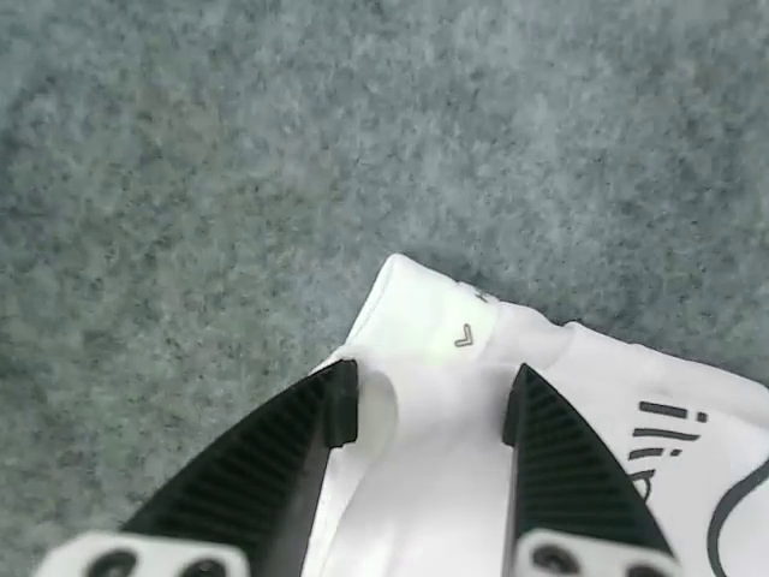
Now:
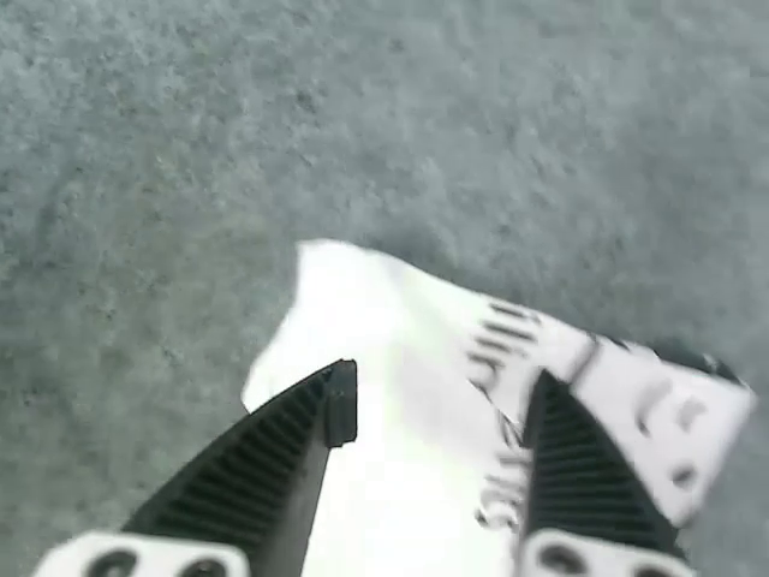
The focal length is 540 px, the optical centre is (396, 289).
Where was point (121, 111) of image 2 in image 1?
out of view
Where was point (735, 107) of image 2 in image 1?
out of view
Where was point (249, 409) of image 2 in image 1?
hidden
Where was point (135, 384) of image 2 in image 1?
[128, 373]
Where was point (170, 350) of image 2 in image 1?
[173, 338]
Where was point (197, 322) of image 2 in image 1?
[210, 301]
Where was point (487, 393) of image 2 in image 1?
hidden
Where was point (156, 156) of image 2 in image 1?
[160, 67]
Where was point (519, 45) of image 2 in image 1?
out of view
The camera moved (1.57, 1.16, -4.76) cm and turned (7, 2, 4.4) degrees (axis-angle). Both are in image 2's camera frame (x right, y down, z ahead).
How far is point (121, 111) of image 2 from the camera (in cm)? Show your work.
In image 1: out of view, so can't triangulate
Estimated depth ≈ 16.5 cm
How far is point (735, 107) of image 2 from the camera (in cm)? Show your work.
In image 1: out of view, so can't triangulate
Estimated depth ≈ 19.0 cm
